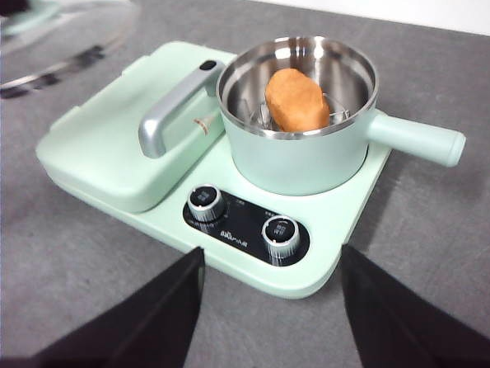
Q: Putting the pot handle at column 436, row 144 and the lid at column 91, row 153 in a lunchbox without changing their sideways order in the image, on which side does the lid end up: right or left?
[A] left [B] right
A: [A]
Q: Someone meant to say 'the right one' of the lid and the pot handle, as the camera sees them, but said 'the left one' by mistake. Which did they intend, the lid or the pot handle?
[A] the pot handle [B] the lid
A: [A]
